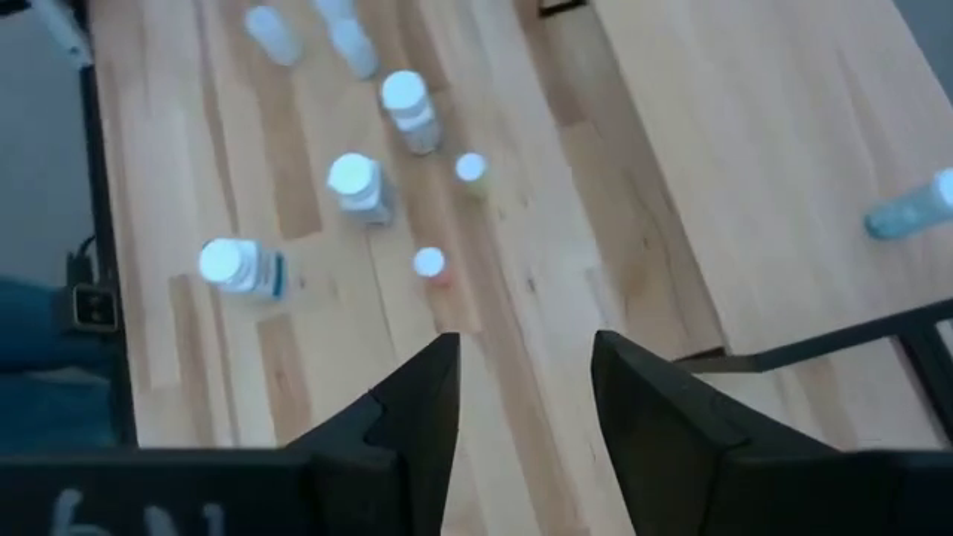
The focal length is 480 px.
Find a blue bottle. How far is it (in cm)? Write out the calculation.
Position in the image: (910, 209)
Edge pixels: (906, 192), (926, 229)
Apparent size = √((926 − 906)² + (229 − 192)²) = 42 px
Actual size ≈ 2.4 cm
Distance = focal length × actual size ÷ apparent size = 480 × 2.4 ÷ 42 = 27.4 cm
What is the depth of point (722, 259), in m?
0.325
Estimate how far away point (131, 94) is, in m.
0.574
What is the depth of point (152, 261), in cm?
52.0
